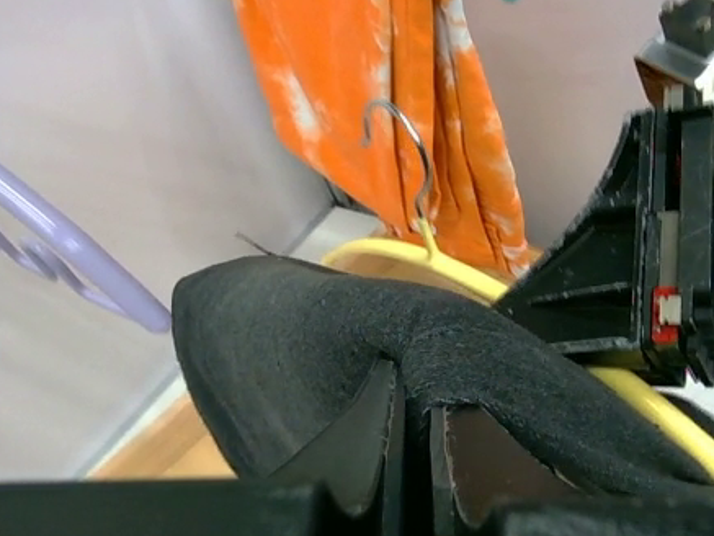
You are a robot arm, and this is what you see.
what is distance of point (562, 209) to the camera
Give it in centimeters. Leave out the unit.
69.2
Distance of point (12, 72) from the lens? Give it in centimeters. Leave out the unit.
60.1
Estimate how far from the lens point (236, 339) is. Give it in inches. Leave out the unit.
7.9
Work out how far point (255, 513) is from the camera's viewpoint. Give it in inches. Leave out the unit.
1.3
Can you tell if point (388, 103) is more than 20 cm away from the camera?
Yes.
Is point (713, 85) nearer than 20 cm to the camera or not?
No.
